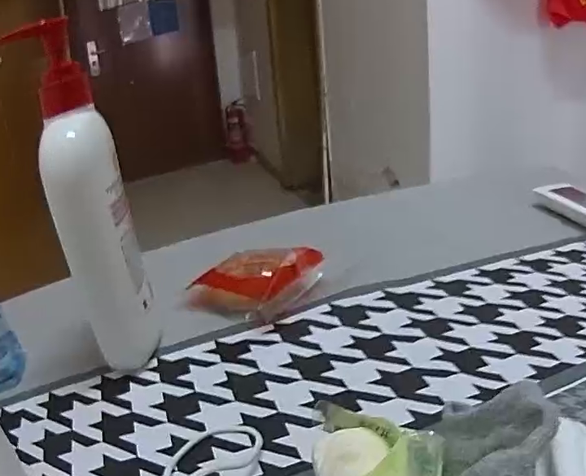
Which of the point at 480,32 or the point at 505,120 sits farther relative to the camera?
the point at 505,120

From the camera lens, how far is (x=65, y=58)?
0.766ft

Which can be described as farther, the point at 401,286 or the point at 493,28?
the point at 493,28

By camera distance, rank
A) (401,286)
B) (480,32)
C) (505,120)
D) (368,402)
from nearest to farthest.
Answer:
(368,402) < (401,286) < (480,32) < (505,120)

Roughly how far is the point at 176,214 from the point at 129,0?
173.7 centimetres

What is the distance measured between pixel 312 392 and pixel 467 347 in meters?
0.09

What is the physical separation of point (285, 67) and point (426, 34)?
1.51m

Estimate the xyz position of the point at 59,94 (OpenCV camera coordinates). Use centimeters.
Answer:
(-12.1, -7.9, 23.4)

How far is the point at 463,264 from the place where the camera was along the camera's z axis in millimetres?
335

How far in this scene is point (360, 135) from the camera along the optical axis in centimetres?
176.7

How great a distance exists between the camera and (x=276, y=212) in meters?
2.61

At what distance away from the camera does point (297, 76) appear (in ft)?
8.63

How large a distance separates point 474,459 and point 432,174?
50.40 inches

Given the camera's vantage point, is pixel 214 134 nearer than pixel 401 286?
No

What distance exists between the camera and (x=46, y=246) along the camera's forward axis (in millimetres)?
1992

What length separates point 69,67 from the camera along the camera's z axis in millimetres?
235

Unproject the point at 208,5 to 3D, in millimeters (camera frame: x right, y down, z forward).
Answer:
(-654, -1734, 3386)

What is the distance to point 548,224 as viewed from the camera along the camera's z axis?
0.39m

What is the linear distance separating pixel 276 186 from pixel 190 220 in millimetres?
583

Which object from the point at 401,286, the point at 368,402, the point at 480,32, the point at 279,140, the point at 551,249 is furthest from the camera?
the point at 279,140

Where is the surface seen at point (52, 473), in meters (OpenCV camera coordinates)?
(-0.123, 0.107, 0.207)

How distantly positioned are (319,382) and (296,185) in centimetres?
266.4

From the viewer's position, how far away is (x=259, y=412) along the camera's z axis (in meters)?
0.23
